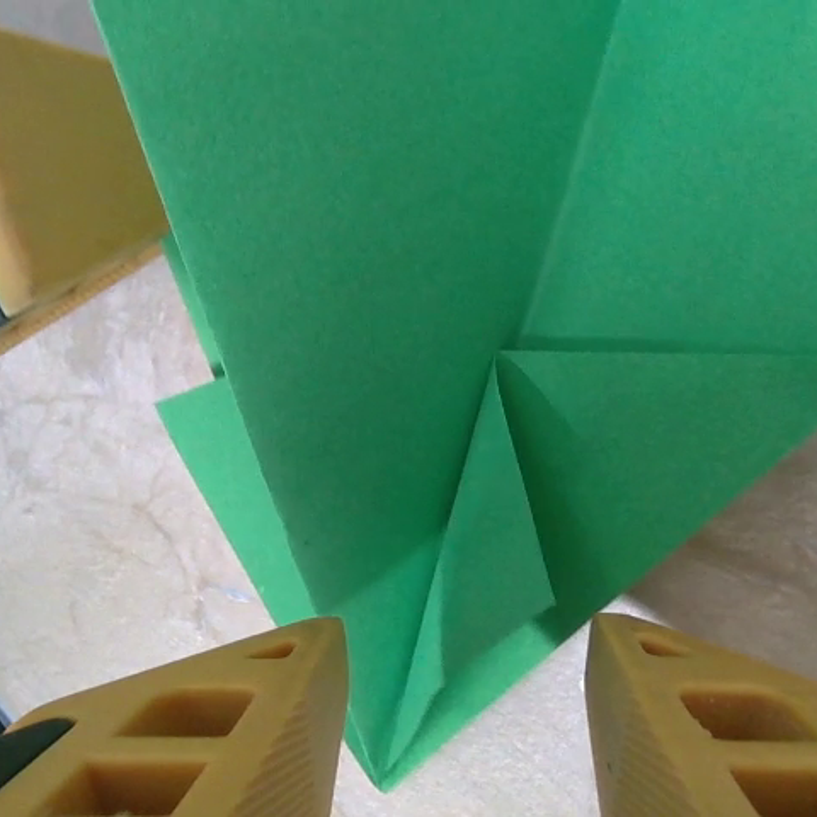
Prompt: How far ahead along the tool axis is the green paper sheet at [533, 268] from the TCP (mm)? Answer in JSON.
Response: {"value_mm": 25}

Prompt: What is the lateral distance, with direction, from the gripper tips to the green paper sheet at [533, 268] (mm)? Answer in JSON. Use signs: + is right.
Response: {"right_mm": 9}

